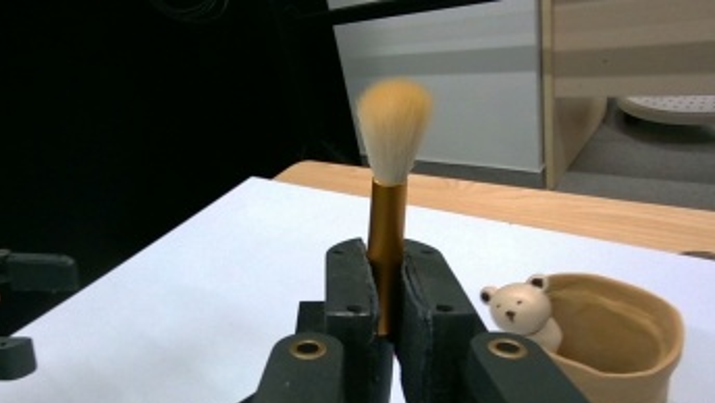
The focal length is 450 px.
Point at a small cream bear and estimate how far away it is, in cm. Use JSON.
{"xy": [520, 304], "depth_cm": 20.9}
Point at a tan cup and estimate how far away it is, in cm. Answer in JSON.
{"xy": [618, 358], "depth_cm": 24.8}
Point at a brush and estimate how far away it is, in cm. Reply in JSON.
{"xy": [398, 129], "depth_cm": 8.5}
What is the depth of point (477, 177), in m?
1.68
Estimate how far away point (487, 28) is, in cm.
136.0
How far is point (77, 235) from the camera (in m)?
1.28
